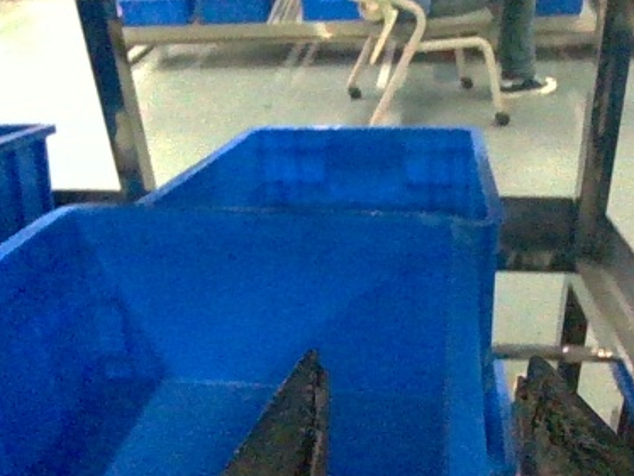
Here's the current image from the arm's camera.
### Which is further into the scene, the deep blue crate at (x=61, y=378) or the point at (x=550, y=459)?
Looks like the deep blue crate at (x=61, y=378).

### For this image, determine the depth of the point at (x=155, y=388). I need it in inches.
Roughly 23.2 in.

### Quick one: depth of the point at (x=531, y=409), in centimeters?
It's roughly 9.2 cm from the lens.

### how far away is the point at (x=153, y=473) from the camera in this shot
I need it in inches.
It's roughly 19.8 in from the lens.

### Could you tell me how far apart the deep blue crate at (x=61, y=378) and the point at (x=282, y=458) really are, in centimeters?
Somewhere around 50.8 cm.

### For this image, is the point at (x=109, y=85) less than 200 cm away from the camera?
yes

